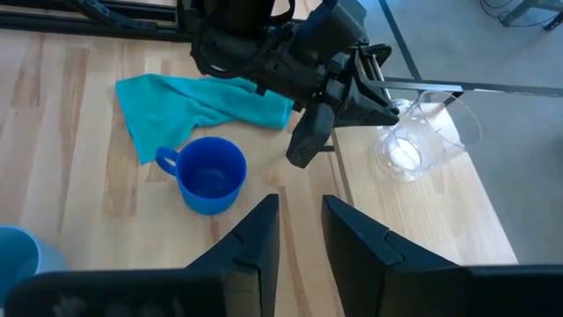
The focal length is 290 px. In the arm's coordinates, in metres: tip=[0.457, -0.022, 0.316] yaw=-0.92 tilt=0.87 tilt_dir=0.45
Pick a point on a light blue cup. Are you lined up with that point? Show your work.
Light blue cup: at (30, 258)
Where the gripper would land if lowered vertically: (235, 279)
Error right in the picture ≈ -0.237 m
Error up in the picture ≈ 0.016 m
Picture right, in the arm's axes = (cos(yaw), sin(yaw)) = (cos(-0.92), sin(-0.92)) = (0.606, -0.796)
Picture up, in the arm's axes = (-sin(yaw), cos(yaw)) = (0.796, 0.606)
Move = error right × picture right + error up × picture up = -0.237 × (0.606, -0.796) + 0.016 × (0.796, 0.606) = (-0.131, 0.198) m
Goal = tip + move = (0.457, -0.022) + (-0.131, 0.198) = (0.326, 0.176) m
Length of the move = √((-0.131)² + 0.198²) = 0.237 m
Lined up (within 0.02 m)? 0.237 ≥ 0.02, so no
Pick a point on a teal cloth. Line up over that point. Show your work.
Teal cloth: at (171, 105)
Where the gripper would land if lowered vertically: (235, 279)
Error right in the picture ≈ -0.123 m
Error up in the picture ≈ 0.255 m
Picture right, in the arm's axes = (cos(yaw), sin(yaw)) = (cos(-0.92), sin(-0.92)) = (0.606, -0.796)
Picture up, in the arm's axes = (-sin(yaw), cos(yaw)) = (0.796, 0.606)
Move = error right × picture right + error up × picture up = -0.123 × (0.606, -0.796) + 0.255 × (0.796, 0.606) = (0.128, 0.252) m
Goal = tip + move = (0.457, -0.022) + (0.128, 0.252) = (0.585, 0.230) m
Length of the move = √(0.128² + 0.252²) = 0.283 m
Lined up to begin with (within 0.02 m)? 0.283 ≥ 0.02, so no
